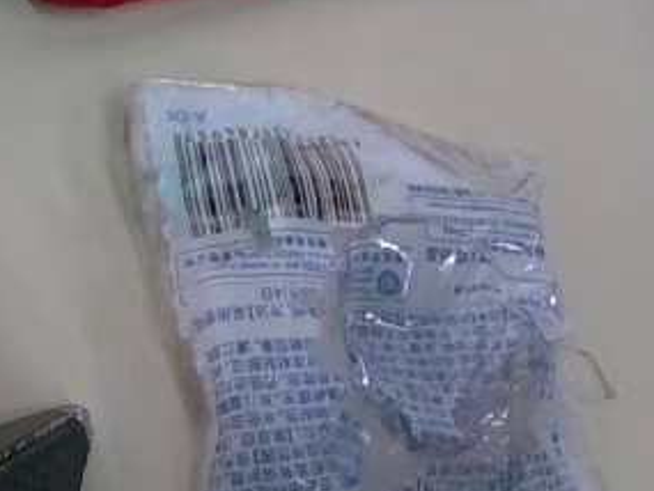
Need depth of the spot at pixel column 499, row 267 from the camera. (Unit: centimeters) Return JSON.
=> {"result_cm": 14.1}
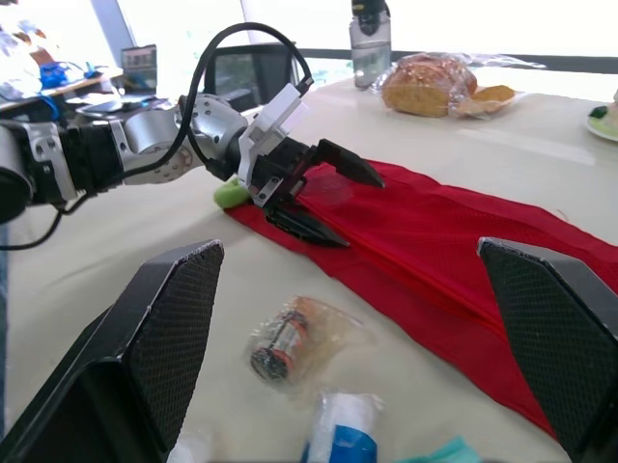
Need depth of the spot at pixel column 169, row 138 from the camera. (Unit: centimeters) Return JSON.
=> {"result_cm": 35.0}
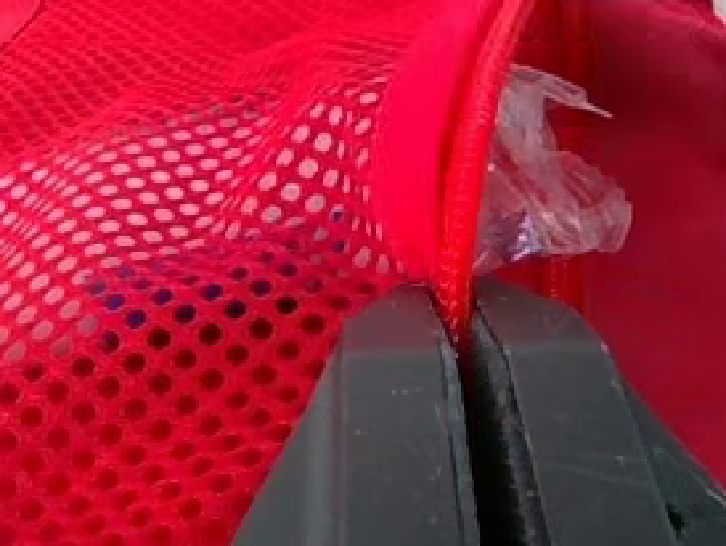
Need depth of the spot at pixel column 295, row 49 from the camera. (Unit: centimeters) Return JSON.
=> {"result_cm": 18.9}
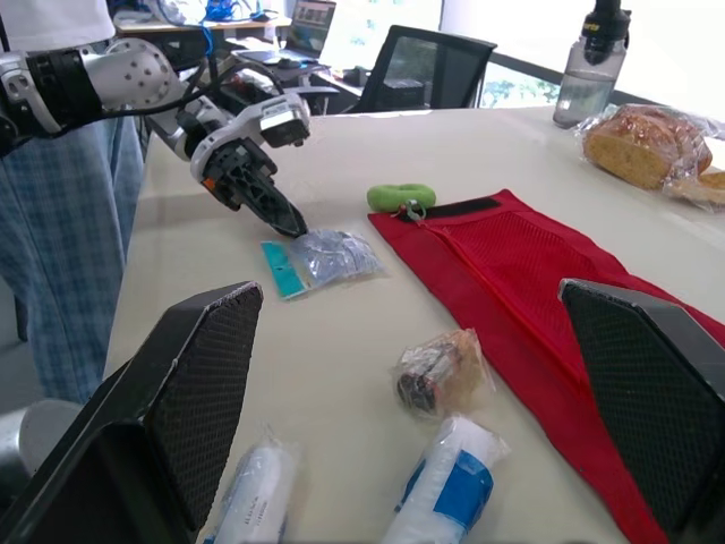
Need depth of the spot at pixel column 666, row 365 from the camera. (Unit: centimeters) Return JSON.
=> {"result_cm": 6.7}
